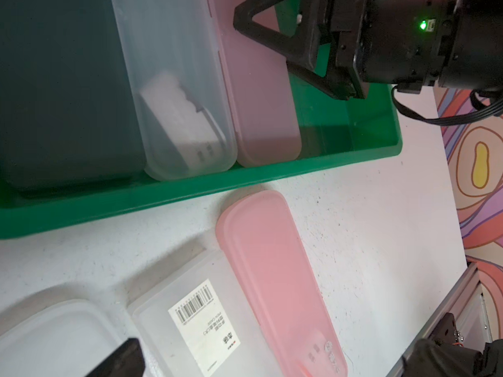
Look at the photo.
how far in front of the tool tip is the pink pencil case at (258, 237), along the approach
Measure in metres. about 0.139 metres
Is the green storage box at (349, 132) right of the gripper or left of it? right
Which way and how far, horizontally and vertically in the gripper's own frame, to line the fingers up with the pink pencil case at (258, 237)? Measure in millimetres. left: 14 millimetres; down: 50 millimetres
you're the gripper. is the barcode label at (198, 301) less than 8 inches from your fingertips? yes
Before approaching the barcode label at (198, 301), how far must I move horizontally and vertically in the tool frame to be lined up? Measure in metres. left: 0.053 metres; down: 0.058 metres
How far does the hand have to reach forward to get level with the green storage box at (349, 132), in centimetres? about 30.2 centimetres
